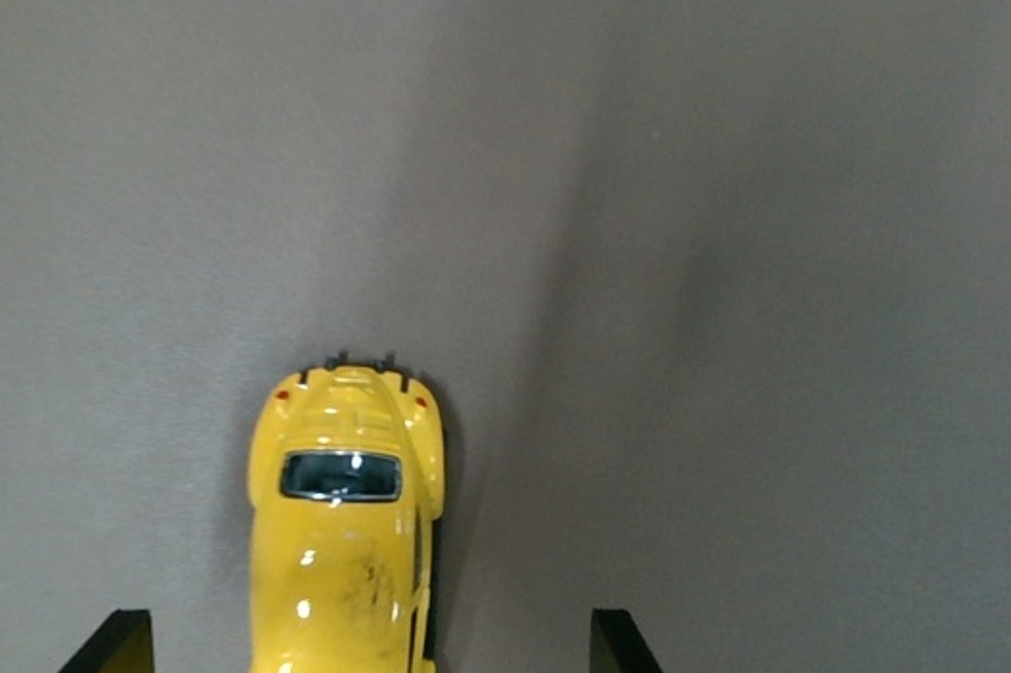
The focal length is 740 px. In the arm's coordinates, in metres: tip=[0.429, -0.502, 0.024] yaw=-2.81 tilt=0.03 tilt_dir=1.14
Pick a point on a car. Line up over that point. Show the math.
Car: at (343, 586)
Where the gripper would land: (374, 623)
Offset right in the picture ≈ -0.006 m
Offset up in the picture ≈ 0.010 m
Picture right, in the arm's axes = (cos(yaw), sin(yaw)) = (cos(-2.81), sin(-2.81)) = (-0.946, -0.326)
Picture up, in the arm's axes = (-sin(yaw), cos(yaw)) = (0.326, -0.946)
Move = offset right × picture right + offset up × picture up = -0.006 × (-0.946, -0.326) + 0.010 × (0.326, -0.946) = (0.009, -0.008) m
Target = tip + move = (0.429, -0.502) + (0.009, -0.008) = (0.438, -0.510) m
Distance to move = √(0.009² + (-0.008)²) = 0.012 m
Lined up before the move (within 0.02 m)? 0.012 < 0.02, so yes
